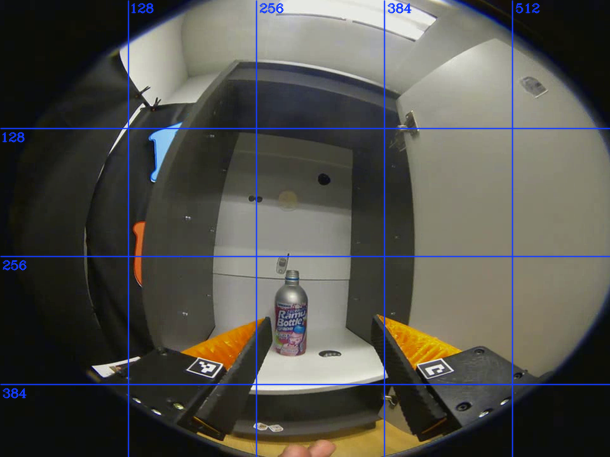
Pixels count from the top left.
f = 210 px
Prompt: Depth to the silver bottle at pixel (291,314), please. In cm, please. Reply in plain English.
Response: The camera is 32.2 cm from the silver bottle at pixel (291,314).

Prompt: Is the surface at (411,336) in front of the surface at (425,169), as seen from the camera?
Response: yep

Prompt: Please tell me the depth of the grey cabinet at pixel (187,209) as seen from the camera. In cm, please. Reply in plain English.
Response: I'd estimate 26.5 cm.

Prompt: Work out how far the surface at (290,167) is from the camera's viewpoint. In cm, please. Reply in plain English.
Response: It's roughly 52.6 cm from the lens.

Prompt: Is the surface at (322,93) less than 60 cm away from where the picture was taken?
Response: yep

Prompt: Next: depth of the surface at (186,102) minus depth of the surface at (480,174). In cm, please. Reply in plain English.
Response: The surface at (186,102) is farther by 52.0 cm.

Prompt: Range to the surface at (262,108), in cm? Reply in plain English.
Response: Somewhere near 37.9 cm.

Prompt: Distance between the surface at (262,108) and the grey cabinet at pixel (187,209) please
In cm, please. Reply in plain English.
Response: It comes to 30.7 cm.

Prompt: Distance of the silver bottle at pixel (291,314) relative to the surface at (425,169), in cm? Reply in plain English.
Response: Around 34.2 cm, point to point.

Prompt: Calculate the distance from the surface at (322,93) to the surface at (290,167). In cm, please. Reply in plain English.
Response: Close to 25.4 cm.

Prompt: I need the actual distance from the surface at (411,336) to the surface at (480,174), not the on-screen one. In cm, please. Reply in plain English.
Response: It's about 19.9 cm.

